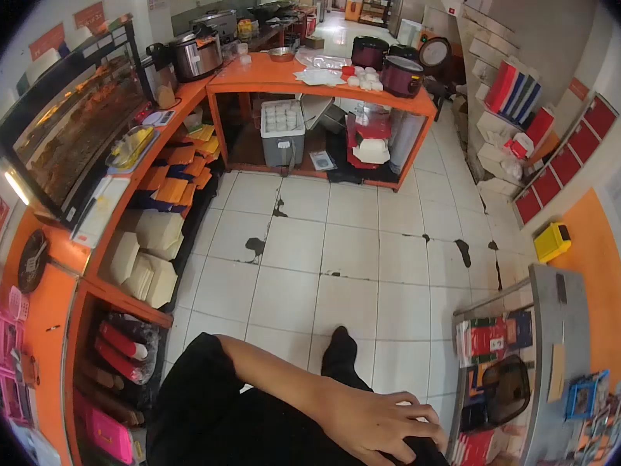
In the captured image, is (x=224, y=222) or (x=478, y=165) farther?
(x=478, y=165)

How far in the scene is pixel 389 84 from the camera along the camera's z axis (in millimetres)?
1176

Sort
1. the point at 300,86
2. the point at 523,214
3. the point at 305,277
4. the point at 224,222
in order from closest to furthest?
the point at 300,86, the point at 305,277, the point at 224,222, the point at 523,214

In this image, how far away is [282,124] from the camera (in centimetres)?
184.2

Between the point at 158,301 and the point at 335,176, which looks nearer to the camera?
the point at 158,301

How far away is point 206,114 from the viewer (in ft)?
4.79

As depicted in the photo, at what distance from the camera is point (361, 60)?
1.32 metres

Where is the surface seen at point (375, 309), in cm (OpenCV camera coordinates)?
(41.9, 49.9, 145.4)

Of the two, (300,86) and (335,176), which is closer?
(300,86)

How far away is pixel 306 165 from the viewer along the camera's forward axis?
6.452 ft

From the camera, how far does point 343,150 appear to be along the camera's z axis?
6.347ft

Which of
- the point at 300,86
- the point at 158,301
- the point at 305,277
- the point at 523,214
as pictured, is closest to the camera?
the point at 158,301

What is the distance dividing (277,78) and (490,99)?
2.58m

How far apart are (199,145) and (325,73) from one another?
1.04 m

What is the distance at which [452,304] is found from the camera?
149.5cm

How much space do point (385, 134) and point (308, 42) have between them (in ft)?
11.90

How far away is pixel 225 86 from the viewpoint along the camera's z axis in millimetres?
1278

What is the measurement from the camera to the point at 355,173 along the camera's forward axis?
6.246ft

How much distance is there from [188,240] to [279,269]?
691mm

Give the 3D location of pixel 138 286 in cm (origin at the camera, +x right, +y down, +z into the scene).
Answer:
(-90.4, 27.8, 98.9)

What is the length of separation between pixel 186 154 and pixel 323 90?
1.00 meters

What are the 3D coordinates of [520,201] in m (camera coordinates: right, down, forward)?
(2.500, -0.383, 1.991)

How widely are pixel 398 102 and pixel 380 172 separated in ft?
2.27
